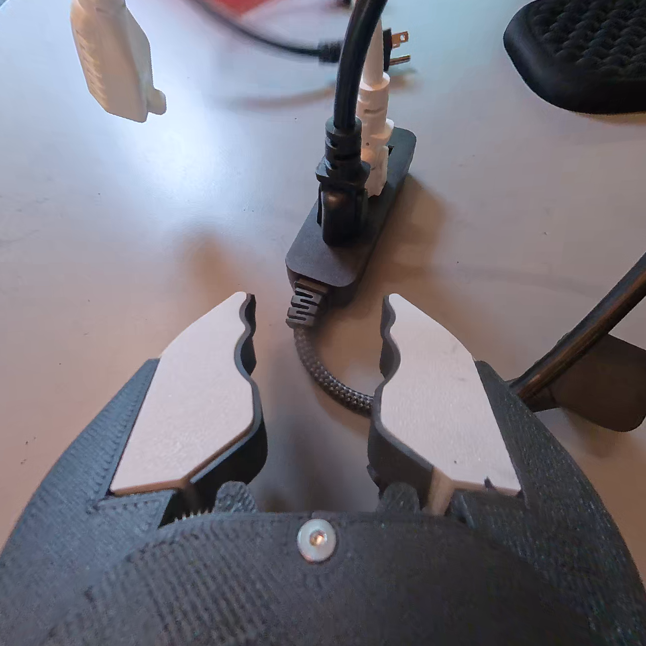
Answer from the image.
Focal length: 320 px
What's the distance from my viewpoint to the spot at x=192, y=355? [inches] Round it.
About 4 inches.
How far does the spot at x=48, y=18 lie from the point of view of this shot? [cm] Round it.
About 27 centimetres.
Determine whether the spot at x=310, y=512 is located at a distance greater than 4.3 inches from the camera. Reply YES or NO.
YES.
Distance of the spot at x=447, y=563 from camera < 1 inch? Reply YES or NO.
NO.
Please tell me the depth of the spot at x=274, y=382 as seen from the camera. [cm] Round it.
About 16 centimetres.
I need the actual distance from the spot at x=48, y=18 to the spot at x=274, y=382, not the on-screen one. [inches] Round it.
About 15 inches.
